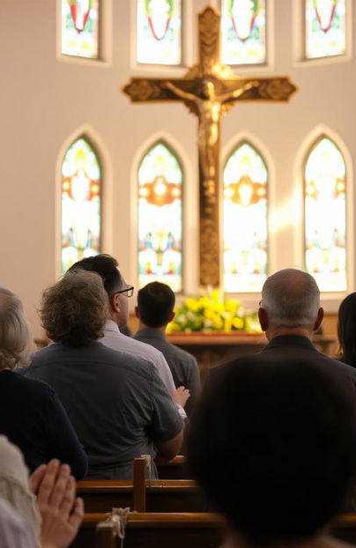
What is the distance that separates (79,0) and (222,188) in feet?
8.52

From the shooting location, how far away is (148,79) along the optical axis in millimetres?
9897

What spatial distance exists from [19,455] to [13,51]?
11.0 metres

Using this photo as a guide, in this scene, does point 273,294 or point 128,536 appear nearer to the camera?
point 128,536

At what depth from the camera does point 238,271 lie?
13.1m

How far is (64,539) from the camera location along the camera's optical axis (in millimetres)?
1914

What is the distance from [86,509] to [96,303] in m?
0.59

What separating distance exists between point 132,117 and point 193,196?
1119mm

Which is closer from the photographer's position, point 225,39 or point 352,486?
point 352,486

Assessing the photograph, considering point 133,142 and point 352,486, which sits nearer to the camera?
point 352,486

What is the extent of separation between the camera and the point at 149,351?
398 cm

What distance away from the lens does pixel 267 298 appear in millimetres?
3323

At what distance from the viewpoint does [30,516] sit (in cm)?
184

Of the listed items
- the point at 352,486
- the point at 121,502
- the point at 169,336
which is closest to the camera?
the point at 352,486

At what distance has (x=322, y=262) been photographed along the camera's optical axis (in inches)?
506

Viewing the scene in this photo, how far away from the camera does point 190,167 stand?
13.0m

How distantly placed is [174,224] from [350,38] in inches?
110

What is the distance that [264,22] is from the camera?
43.5 feet

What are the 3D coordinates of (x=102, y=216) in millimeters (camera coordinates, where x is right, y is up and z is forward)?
(-822, 630, 12921)

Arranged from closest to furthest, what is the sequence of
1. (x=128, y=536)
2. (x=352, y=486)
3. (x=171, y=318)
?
1. (x=352, y=486)
2. (x=128, y=536)
3. (x=171, y=318)

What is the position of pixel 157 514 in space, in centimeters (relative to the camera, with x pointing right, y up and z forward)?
(-4, -52, 257)

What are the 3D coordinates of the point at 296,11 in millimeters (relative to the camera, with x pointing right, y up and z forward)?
(1318, 2925, 13047)

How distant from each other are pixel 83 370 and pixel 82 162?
948 cm
